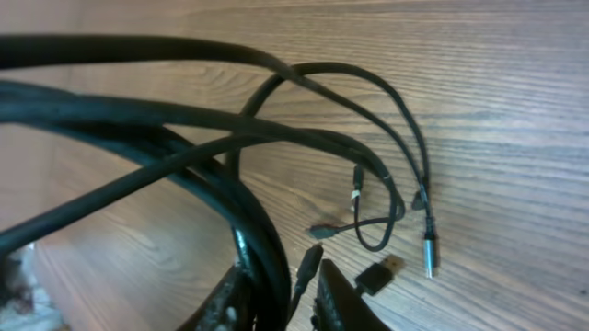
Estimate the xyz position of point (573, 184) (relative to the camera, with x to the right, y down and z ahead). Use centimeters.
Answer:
(20.3, 1.5, 21.3)

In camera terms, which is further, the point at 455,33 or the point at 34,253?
the point at 34,253

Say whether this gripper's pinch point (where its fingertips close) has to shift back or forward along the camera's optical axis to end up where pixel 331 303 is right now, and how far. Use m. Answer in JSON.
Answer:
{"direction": "back", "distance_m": 0.027}

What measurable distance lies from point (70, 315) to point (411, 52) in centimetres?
77.3

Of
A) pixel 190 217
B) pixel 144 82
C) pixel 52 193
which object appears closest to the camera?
pixel 190 217

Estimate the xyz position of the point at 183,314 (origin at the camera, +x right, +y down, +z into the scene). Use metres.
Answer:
(-0.154, 0.215, 0.422)

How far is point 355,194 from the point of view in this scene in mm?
298

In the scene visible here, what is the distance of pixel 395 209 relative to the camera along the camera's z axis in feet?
0.91

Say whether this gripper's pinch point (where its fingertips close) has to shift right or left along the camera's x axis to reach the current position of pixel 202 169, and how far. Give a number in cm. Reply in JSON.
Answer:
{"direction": "left", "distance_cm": 2.0}

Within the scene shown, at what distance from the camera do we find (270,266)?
78 millimetres

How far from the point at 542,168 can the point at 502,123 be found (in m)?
0.04

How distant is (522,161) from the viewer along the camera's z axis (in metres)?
0.23

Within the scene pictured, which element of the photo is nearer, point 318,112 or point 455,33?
point 455,33

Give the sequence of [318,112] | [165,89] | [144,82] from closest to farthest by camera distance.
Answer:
[318,112], [165,89], [144,82]

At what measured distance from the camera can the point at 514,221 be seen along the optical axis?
22.9 cm

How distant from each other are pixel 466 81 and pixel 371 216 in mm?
146

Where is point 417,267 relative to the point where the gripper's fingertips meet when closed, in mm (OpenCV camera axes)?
(111, 57, 168)

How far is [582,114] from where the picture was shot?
214mm

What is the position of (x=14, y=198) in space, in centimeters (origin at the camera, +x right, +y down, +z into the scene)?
(-64.9, 8.0, 69.2)

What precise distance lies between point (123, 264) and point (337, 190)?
0.42 m

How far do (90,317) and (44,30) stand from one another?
610mm

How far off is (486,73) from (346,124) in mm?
128

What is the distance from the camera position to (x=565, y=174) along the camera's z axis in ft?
0.71

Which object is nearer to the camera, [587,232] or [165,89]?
[587,232]

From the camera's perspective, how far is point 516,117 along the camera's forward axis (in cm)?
23.4

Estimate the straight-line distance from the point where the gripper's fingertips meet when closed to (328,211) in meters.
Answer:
0.22

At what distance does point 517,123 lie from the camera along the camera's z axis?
0.764 feet
